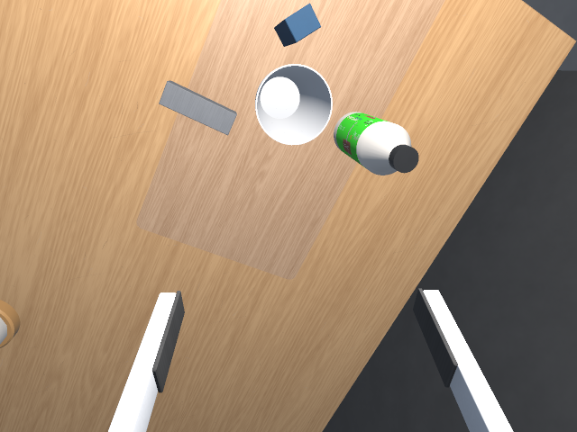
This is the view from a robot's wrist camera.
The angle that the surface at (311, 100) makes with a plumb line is 8°.
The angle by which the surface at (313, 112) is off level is 83°.
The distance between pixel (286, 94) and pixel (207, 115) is 11.9 cm.
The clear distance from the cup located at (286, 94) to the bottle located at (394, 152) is 5.1 cm.
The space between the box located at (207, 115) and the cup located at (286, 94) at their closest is 3.0 cm.
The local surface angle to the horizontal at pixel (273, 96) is 0°.
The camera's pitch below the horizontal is 67°.
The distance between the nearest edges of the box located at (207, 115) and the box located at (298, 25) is 11.1 cm.
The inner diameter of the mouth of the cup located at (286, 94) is 8.7 cm.
